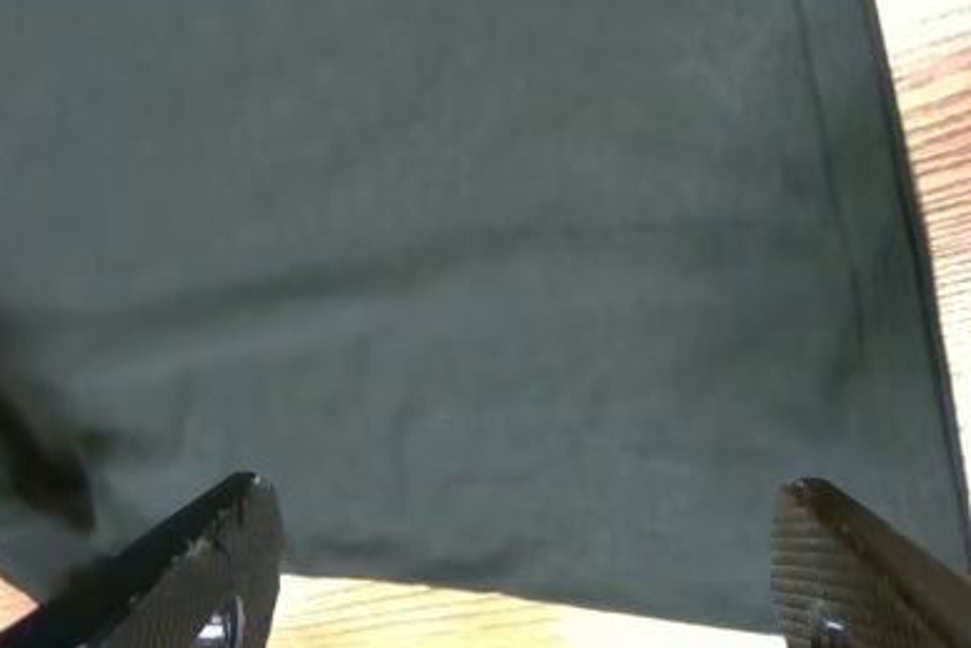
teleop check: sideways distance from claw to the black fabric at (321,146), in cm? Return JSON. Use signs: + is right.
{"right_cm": -7.7}
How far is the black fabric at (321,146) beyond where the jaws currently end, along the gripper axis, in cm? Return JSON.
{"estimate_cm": 21.4}
